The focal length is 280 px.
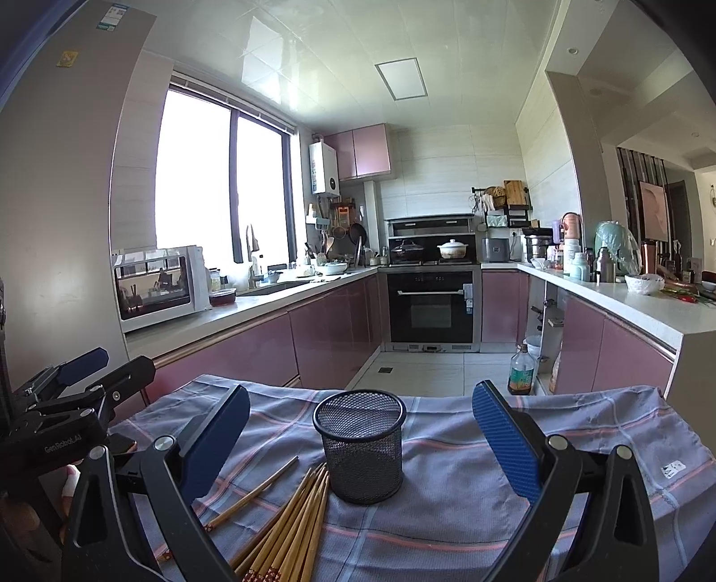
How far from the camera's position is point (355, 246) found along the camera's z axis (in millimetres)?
2753

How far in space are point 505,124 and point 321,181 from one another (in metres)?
2.027

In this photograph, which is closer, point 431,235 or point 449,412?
point 449,412

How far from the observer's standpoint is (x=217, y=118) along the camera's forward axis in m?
1.361

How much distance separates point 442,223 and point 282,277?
161.9cm

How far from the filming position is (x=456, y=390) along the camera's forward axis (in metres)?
1.714

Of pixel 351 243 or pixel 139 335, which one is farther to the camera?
pixel 351 243

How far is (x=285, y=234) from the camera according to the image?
90.54 inches

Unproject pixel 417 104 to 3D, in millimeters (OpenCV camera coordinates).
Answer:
(513, -1818, 1903)

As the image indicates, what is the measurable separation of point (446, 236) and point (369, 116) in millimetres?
1374

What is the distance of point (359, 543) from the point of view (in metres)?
0.178

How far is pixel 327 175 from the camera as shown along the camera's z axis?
7.807ft

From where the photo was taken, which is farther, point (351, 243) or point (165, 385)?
point (351, 243)

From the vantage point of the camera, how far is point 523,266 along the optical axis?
1.745 meters

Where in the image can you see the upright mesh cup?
[360,446]

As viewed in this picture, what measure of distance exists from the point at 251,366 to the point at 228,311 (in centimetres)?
21.0

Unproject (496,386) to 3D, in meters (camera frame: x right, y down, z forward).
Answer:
(0.938, 0.523, 1.661)

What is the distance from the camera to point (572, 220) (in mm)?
1204
